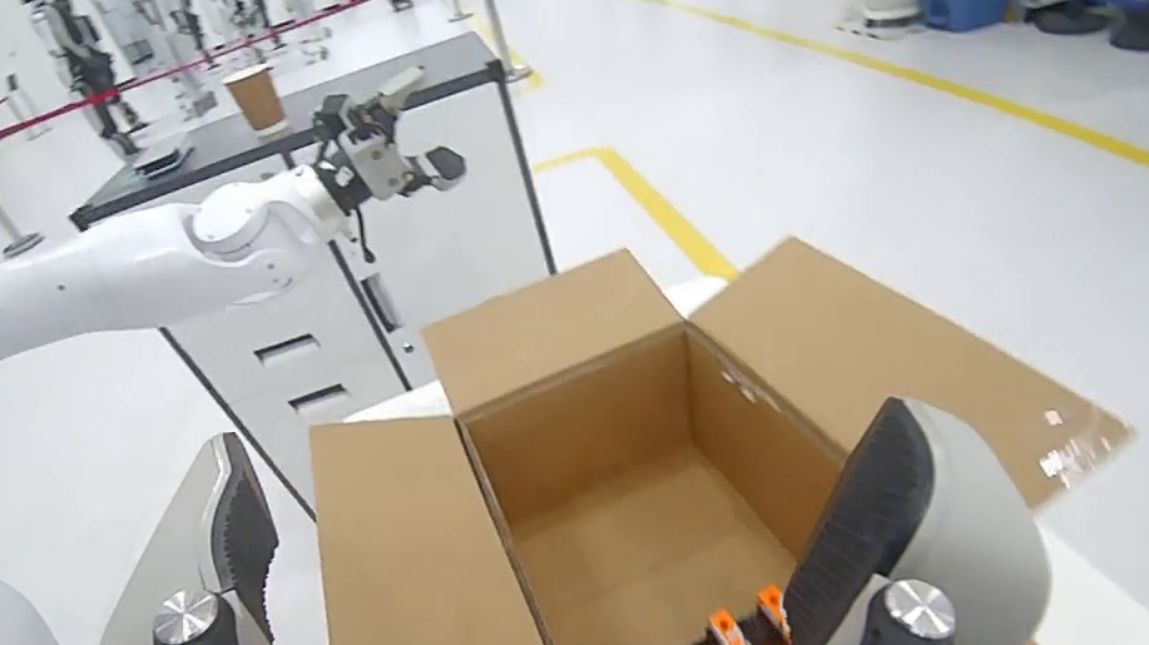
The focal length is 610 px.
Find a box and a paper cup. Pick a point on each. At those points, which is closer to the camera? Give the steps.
Box: at (580, 402), depth ≈ 55.8 cm
Paper cup: at (256, 103), depth ≈ 93.1 cm
Comparison: 55.8 < 93.1
Closer to the camera: box
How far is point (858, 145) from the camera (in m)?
2.334
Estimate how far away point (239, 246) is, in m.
0.593
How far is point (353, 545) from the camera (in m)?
0.388
